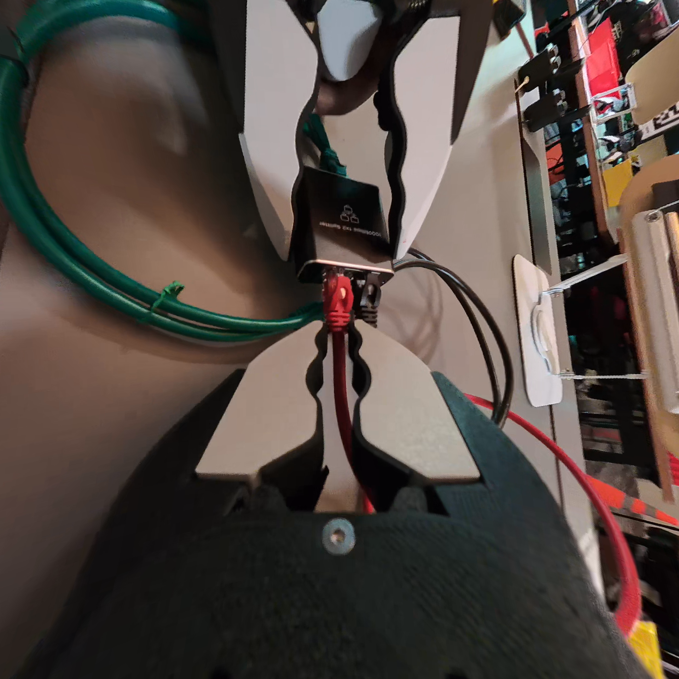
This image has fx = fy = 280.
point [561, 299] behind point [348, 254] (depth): 44.4 centimeters
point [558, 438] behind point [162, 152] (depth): 32.9 centimeters
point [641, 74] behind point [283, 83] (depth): 127.4 centimeters
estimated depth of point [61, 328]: 10.3 centimeters
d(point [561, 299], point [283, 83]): 67.8 centimeters
